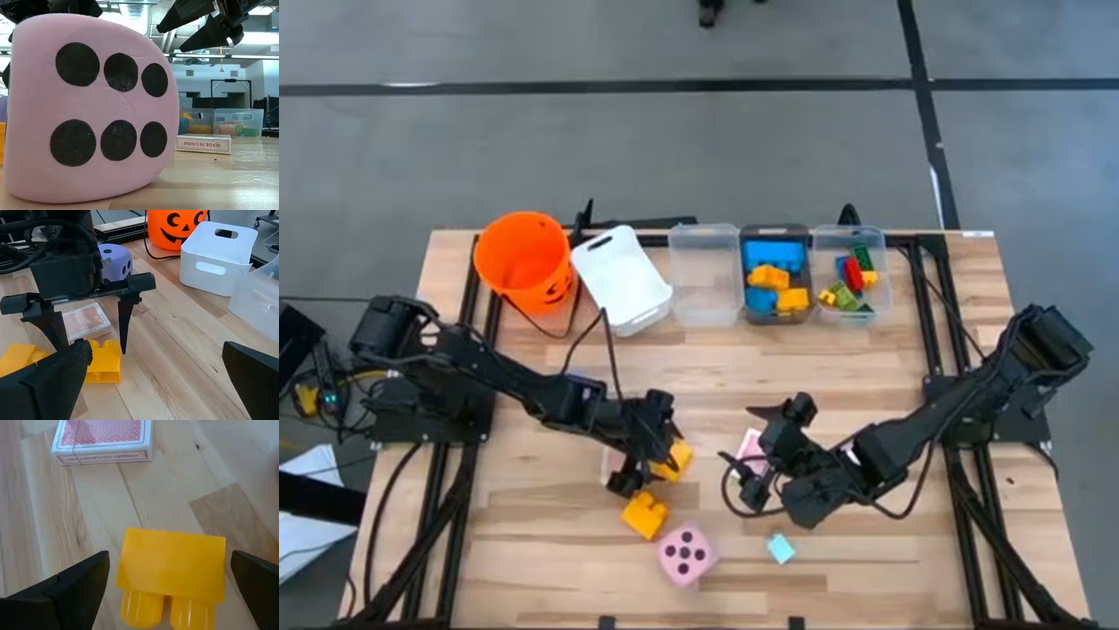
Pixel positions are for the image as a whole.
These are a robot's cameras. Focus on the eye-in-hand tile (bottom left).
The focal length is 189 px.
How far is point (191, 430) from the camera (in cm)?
18.5
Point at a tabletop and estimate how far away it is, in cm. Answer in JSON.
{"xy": [21, 519], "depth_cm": 17.0}
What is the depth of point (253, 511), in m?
0.151
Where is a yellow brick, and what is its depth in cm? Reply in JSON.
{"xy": [171, 572], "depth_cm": 11.0}
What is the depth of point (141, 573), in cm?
11.1
